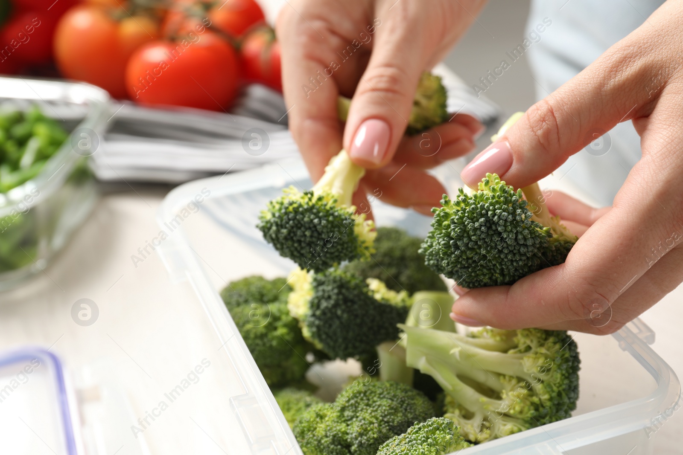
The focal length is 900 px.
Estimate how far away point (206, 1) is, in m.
0.619
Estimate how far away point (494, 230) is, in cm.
28.3
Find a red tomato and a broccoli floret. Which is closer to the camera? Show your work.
Red tomato: pixel (184, 73), depth ≈ 54.8 cm
Broccoli floret: pixel (498, 377), depth ≈ 32.3 cm
Depths: 32.3 < 54.8
Closer to the camera: broccoli floret
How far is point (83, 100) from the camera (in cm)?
51.4
